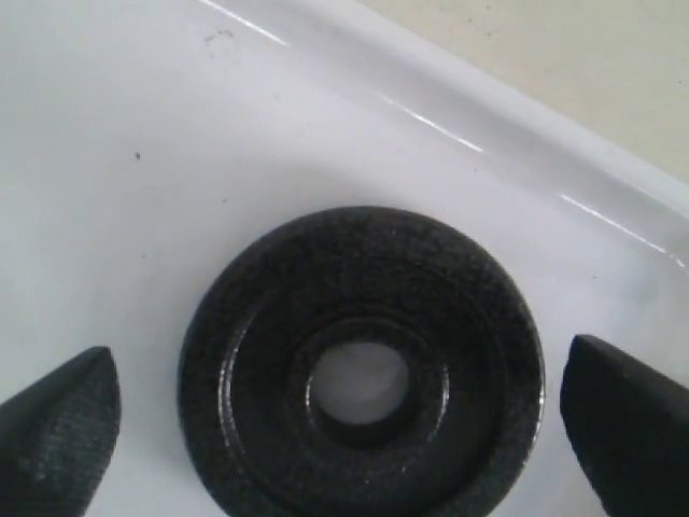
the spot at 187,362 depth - 133 millimeters
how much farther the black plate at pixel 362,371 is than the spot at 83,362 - 37 millimeters
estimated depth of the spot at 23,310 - 146 millimeters
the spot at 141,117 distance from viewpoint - 144 millimeters
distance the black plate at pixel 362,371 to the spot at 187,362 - 46 millimeters
